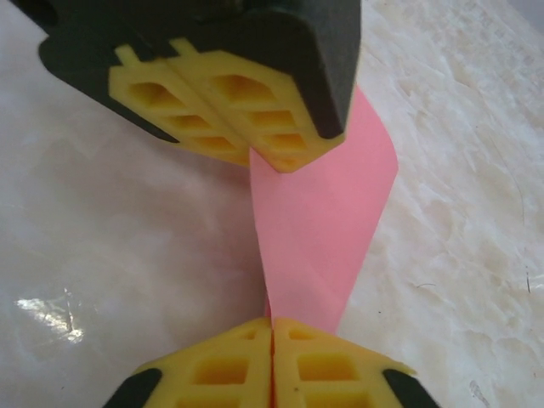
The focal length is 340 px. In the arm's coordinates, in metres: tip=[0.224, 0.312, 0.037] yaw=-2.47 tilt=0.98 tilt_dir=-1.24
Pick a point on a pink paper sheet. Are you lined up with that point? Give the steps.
Pink paper sheet: pixel (338, 197)
Where the gripper would land, going straight down: (234, 341)
Offset right in the picture ≈ 0.046 m
Offset up in the picture ≈ 0.064 m
Picture right, in the arm's axes = (cos(yaw), sin(yaw)) = (cos(-2.47), sin(-2.47)) = (-0.783, -0.622)
Picture up, in the arm's axes = (-sin(yaw), cos(yaw)) = (0.622, -0.783)
Move = offset right × picture right + offset up × picture up = 0.046 × (-0.783, -0.622) + 0.064 × (0.622, -0.783) = (0.004, -0.079) m
Goal = tip + move = (0.224, 0.312) + (0.004, -0.079) = (0.228, 0.233) m
Distance to move = √(0.004² + (-0.079)²) = 0.079 m
Lined up (within 0.02 m)? 0.079 ≥ 0.02, so no
